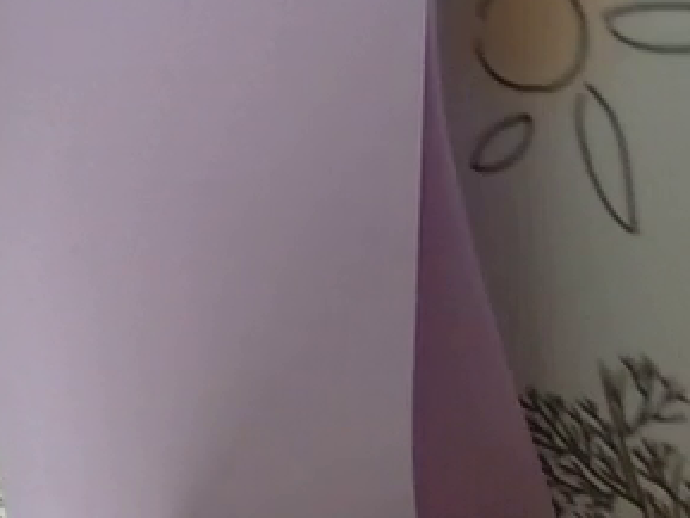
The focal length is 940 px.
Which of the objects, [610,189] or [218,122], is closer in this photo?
[610,189]

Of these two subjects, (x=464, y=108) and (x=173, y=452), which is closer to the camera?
(x=464, y=108)

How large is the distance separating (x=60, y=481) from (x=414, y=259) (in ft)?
0.272

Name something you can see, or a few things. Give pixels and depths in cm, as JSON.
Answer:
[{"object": "sheet", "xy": [194, 244], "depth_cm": 10.4}]

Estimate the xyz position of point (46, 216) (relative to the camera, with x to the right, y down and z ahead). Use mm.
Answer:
(-39, -6, 123)

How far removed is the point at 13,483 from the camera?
0.155 metres

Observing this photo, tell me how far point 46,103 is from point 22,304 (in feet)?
0.107

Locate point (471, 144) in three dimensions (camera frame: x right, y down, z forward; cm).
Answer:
(1.0, -0.9, 7.8)

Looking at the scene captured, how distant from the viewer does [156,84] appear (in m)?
0.102

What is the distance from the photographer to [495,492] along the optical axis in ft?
0.284

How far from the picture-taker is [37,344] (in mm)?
135

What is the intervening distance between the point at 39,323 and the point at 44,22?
0.141 ft

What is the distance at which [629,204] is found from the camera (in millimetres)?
71

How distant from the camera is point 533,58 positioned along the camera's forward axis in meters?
0.072

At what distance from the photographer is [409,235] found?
84mm

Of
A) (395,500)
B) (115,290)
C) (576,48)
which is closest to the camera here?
(576,48)

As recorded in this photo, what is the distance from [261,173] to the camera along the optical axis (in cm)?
9.4

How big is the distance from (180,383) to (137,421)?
0.013 metres
